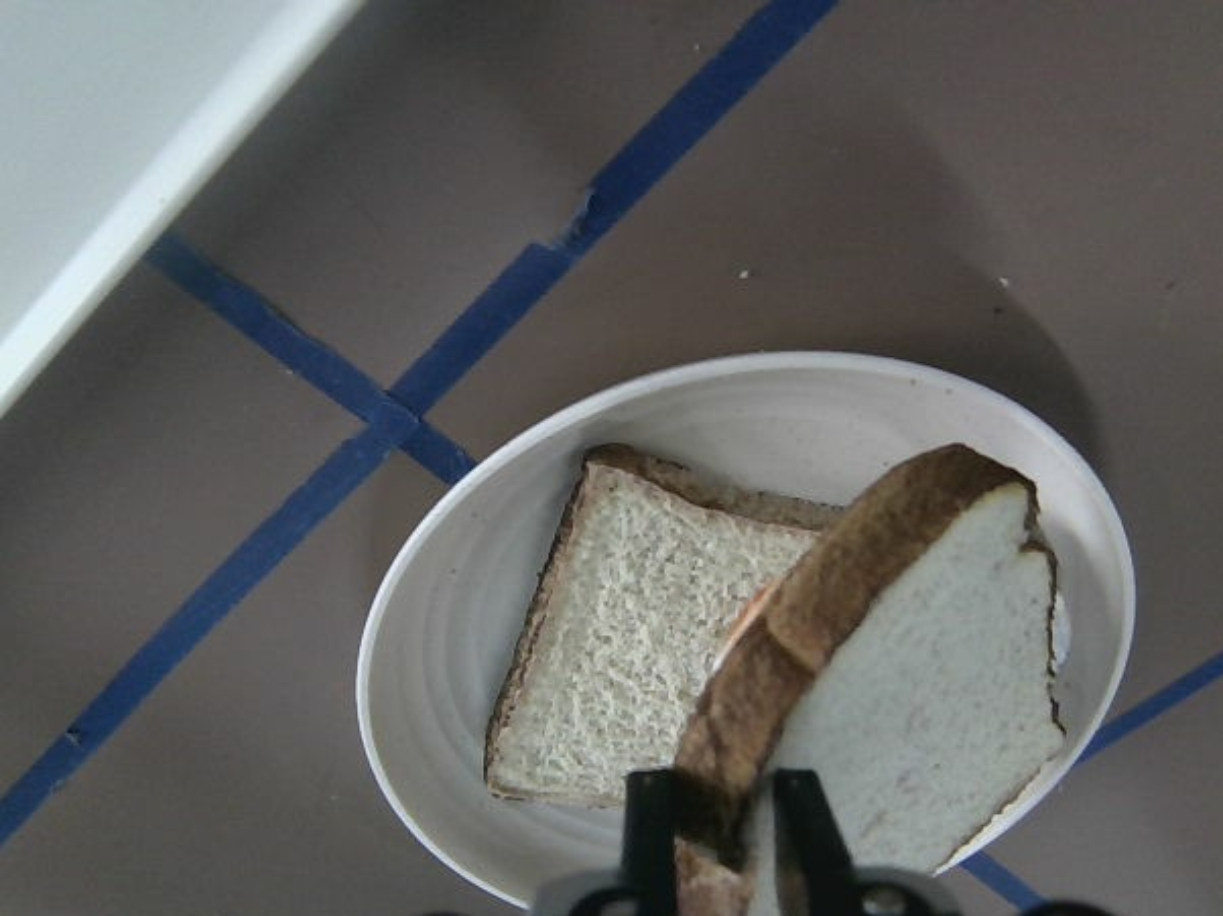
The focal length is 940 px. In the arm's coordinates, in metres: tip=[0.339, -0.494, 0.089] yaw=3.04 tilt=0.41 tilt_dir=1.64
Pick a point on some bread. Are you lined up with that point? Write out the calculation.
Bread: at (913, 671)
Going straight down, the gripper lands at: (723, 827)
Error right in the picture ~ 0.035 m
Error up in the picture ~ 0.018 m
Picture right, in the arm's axes = (cos(yaw), sin(yaw)) = (cos(3.04), sin(3.04)) = (-0.995, 0.101)
Picture up, in the arm's axes = (-sin(yaw), cos(yaw)) = (-0.101, -0.995)
Move = error right * picture right + error up * picture up = 0.035 * (-0.995, 0.101) + 0.018 * (-0.101, -0.995) = (-0.037, -0.014) m
Target = tip + move = (0.339, -0.494) + (-0.037, -0.014) = (0.302, -0.508) m
Length of the move = sqrt((-0.037)**2 + (-0.014)**2) = 0.040 m
Lined up (within 0.02 m)? 0.040 >= 0.02, so no
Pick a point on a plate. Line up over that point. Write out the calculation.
Plate: at (437, 671)
Going straight down, the gripper lands at: (723, 827)
Error right in the picture ~ -0.061 m
Error up in the picture ~ -0.028 m, ignoring height (the point only appears above the landing spot because of the viewpoint)
Picture right, in the arm's axes = (cos(yaw), sin(yaw)) = (cos(3.04), sin(3.04)) = (-0.995, 0.101)
Picture up, in the arm's axes = (-sin(yaw), cos(yaw)) = (-0.101, -0.995)
Move = error right * picture right + error up * picture up = -0.061 * (-0.995, 0.101) + (-0.028) * (-0.101, -0.995) = (0.064, 0.022) m
Target = tip + move = (0.339, -0.494) + (0.064, 0.022) = (0.403, -0.472) m
Length of the move = sqrt(0.064**2 + 0.022**2) = 0.068 m
Already lined up (within 0.02 m)? 0.068 >= 0.02, so no
